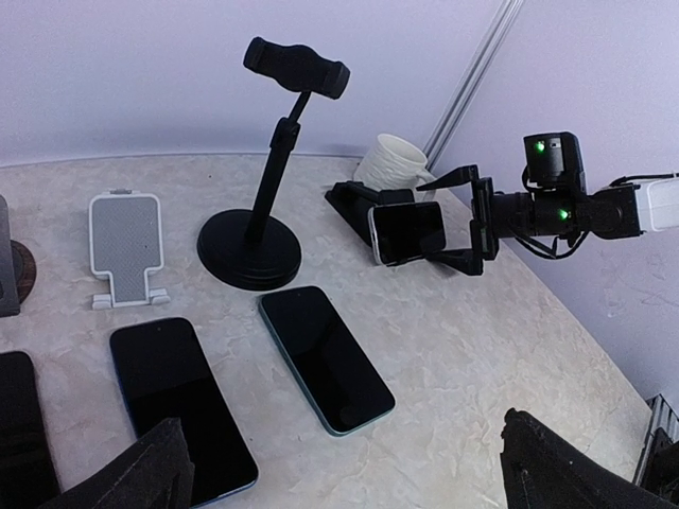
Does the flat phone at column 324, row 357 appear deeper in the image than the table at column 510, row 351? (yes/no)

No.

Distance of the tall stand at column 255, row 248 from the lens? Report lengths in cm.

38 centimeters.

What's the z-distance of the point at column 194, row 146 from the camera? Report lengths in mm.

520 millimeters.

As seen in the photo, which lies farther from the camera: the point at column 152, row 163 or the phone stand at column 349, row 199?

The phone stand at column 349, row 199.

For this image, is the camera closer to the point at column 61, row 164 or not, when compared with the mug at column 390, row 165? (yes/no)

Yes.

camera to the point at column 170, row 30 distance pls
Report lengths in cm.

37 centimeters.

